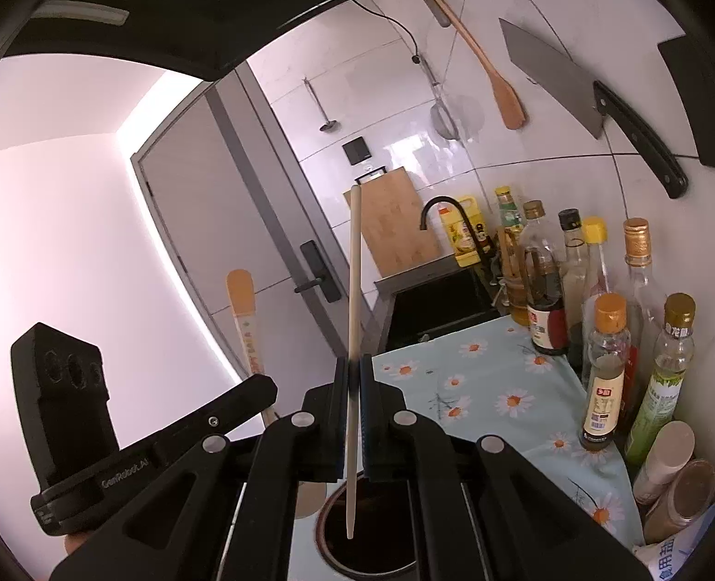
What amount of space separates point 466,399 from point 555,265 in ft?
0.85

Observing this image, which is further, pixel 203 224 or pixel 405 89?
pixel 203 224

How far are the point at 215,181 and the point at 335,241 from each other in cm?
64.9

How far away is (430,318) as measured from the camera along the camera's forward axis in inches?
40.84

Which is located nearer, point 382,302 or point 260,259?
point 382,302

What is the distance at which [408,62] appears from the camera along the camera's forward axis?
30.92 inches

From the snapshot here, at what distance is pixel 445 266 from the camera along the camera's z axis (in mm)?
1015

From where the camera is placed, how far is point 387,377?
589mm

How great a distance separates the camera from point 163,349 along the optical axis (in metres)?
1.18

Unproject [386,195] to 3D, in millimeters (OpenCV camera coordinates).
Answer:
(107, -347, 988)

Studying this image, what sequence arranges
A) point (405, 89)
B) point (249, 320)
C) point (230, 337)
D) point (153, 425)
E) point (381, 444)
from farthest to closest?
point (230, 337)
point (153, 425)
point (405, 89)
point (249, 320)
point (381, 444)

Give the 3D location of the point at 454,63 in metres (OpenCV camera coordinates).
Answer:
(0.233, -0.541, 0.482)

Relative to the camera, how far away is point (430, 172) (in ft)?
3.08

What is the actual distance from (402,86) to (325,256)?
75.1 cm

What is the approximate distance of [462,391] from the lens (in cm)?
44.5

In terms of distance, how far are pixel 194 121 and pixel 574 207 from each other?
4.911 ft

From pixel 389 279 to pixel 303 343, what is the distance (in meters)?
0.55

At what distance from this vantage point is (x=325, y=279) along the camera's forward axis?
119.6 cm

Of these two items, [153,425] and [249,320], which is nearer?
[249,320]

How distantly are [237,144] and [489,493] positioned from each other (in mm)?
1334

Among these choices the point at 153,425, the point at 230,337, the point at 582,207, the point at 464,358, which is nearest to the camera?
the point at 582,207

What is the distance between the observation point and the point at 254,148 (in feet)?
3.40

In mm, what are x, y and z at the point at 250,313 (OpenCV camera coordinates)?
(-70, 15, 176)
